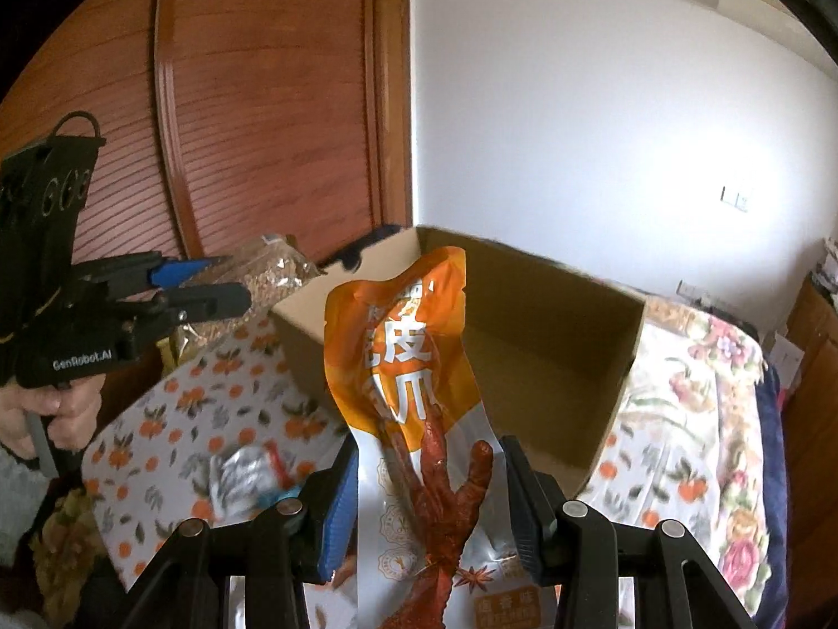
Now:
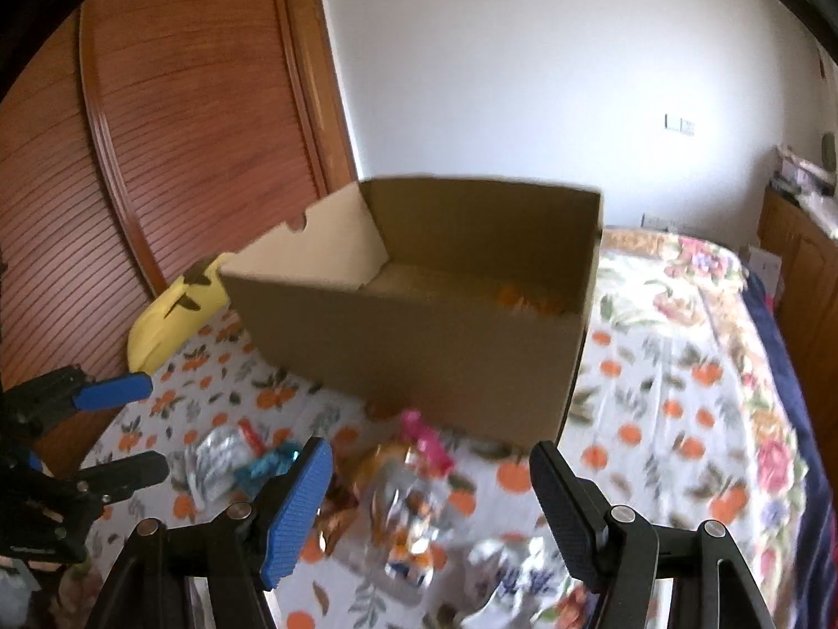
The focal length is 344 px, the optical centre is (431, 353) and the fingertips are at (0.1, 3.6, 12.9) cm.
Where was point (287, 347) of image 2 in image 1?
[320, 382]
